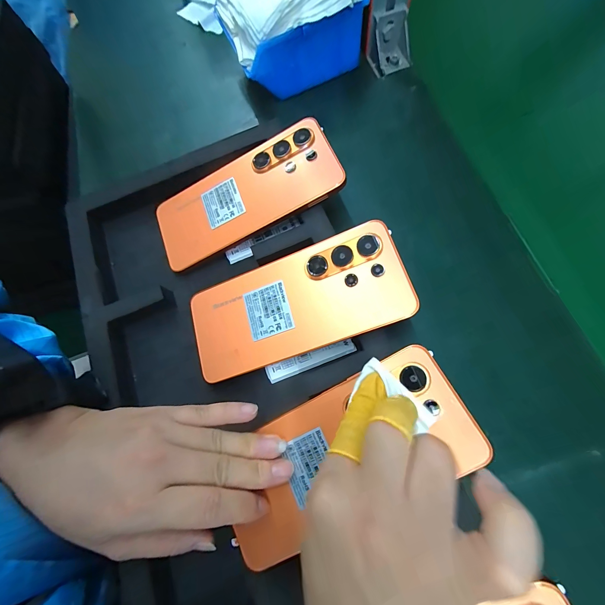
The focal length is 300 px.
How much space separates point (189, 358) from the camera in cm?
24.6

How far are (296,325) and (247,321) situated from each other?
0.131ft

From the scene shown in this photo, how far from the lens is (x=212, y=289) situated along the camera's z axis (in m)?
0.251

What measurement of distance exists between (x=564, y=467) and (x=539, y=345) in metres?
0.085

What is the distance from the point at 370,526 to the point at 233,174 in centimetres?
26.9

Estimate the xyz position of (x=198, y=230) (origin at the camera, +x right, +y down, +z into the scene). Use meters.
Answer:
(-0.093, -0.064, 0.267)

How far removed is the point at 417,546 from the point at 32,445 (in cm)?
21.5

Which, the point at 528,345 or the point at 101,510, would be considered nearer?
the point at 101,510

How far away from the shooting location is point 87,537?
0.533 ft

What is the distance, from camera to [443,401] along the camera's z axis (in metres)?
0.182

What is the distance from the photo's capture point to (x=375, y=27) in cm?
30.9

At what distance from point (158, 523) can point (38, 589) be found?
2.94 inches

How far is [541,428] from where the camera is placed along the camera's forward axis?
0.699 feet

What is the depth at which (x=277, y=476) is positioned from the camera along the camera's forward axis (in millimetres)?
191

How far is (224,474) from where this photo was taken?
7.19 inches

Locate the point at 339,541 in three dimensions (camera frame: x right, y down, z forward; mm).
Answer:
(15, 97, 121)

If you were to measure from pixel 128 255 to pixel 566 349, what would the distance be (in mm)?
381

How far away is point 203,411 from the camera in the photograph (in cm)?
20.2

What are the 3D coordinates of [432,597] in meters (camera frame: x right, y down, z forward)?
(0.048, 0.109, 0.111)

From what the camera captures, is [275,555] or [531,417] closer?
[275,555]

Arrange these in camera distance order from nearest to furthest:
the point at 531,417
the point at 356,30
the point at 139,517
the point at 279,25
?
the point at 139,517 < the point at 531,417 < the point at 279,25 < the point at 356,30

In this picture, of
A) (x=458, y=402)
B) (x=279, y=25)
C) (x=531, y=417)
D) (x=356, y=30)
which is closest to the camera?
(x=458, y=402)
